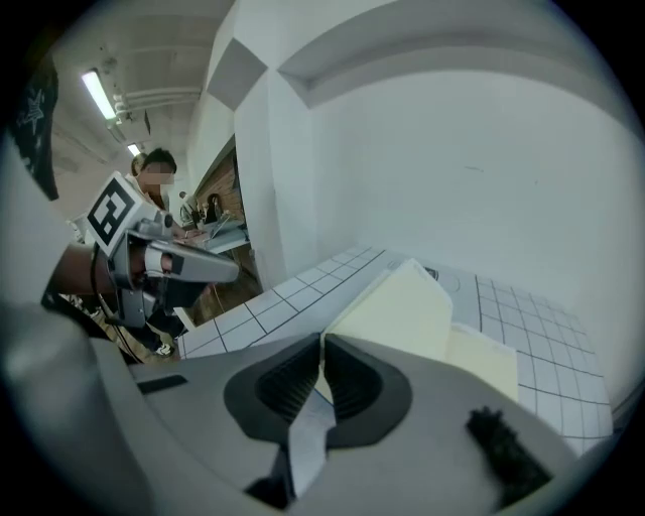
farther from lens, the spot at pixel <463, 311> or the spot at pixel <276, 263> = spot at pixel <276, 263>
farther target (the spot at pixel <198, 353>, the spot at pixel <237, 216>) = spot at pixel <237, 216>
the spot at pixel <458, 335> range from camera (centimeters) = 18
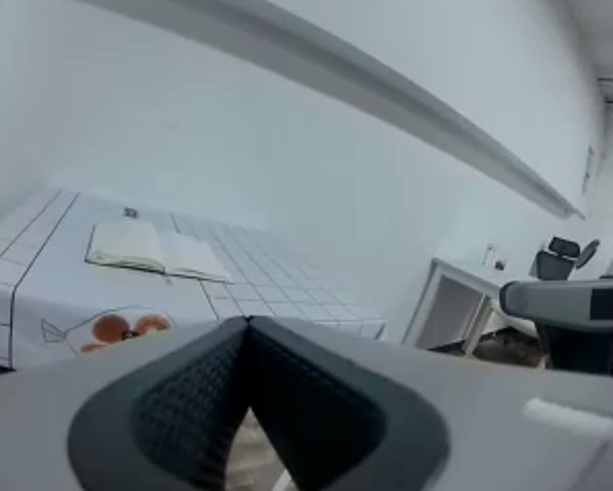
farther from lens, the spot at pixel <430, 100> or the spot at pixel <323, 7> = spot at pixel <430, 100>
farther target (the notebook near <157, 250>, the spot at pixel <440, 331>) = spot at pixel <440, 331>
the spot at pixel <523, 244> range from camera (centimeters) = 272
